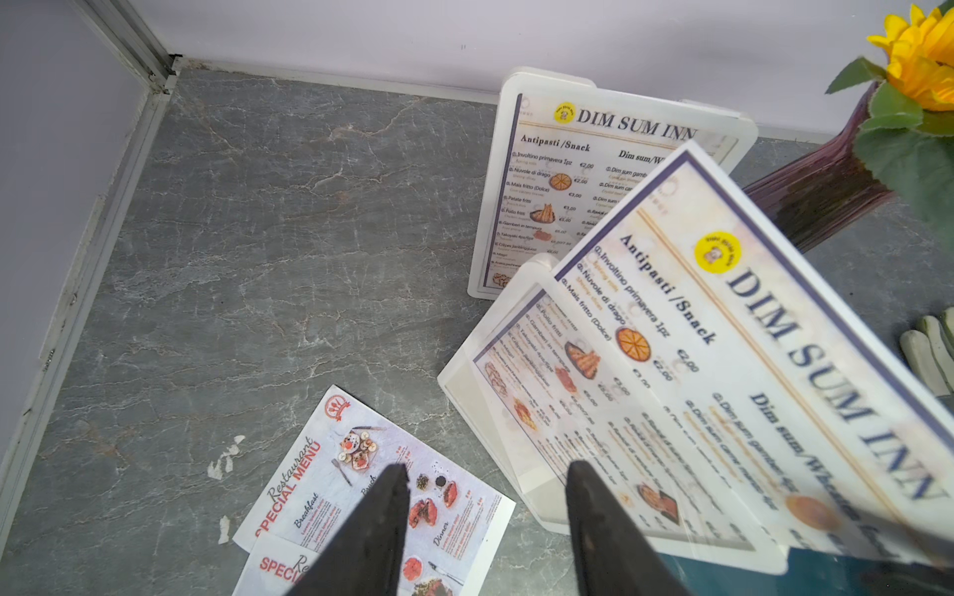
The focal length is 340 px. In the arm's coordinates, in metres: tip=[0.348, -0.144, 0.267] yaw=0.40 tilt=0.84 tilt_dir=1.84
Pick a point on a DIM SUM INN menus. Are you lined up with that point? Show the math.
DIM SUM INN menus: pixel (671, 356)
Going straight down, the gripper lands at: (444, 443)
Offset right in the picture ≈ 0.083 m
Offset up in the picture ≈ 0.039 m
Picture right, in the arm's axes = (cos(yaw), sin(yaw)) = (cos(0.40), sin(0.40)) = (0.921, 0.389)
Picture up, in the arm's axes = (-sin(yaw), cos(yaw)) = (-0.389, 0.921)
Move = offset right × picture right + offset up × picture up = 0.083 × (0.921, 0.389) + 0.039 × (-0.389, 0.921) = (0.061, 0.068) m
Target = tip + move = (0.348, -0.144) + (0.061, 0.068) = (0.409, -0.076) m
Distance to move = √(0.061² + 0.068²) = 0.091 m
Lined up (within 0.02 m)? 0.091 ≥ 0.02, so no
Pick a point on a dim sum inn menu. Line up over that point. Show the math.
Dim sum inn menu: pixel (581, 139)
Going straight down, the gripper lands at: (444, 443)
Offset right in the picture ≈ 0.077 m
Offset up in the picture ≈ 0.185 m
Picture right, in the arm's axes = (cos(yaw), sin(yaw)) = (cos(0.40), sin(0.40)) = (0.921, 0.389)
Picture up, in the arm's axes = (-sin(yaw), cos(yaw)) = (-0.389, 0.921)
Move = offset right × picture right + offset up × picture up = 0.077 × (0.921, 0.389) + 0.185 × (-0.389, 0.921) = (-0.001, 0.200) m
Target = tip + move = (0.348, -0.144) + (-0.001, 0.200) = (0.347, 0.056) m
Distance to move = √((-0.001)² + 0.200²) = 0.200 m
Lined up before moving (within 0.02 m)? 0.200 ≥ 0.02, so no
